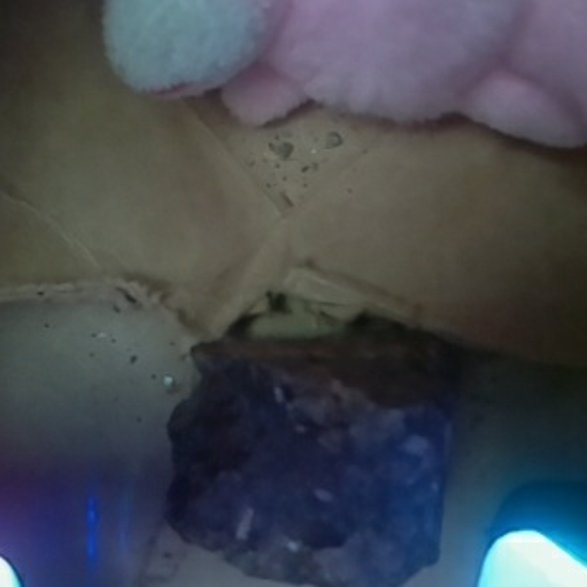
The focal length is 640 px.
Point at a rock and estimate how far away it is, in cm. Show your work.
Location: (310, 444)
Endpoints: (293, 581), (321, 340)
Size in the image = √((321 - 293)² + (581 - 340)²) = 243 px
Real size ≈ 2.9 cm
Distance = focal length · real size / size in the image = 640 · 2.9 / 243 = 7.6 cm
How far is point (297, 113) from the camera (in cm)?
10.2
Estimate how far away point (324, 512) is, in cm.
7.1
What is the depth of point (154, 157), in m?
0.097
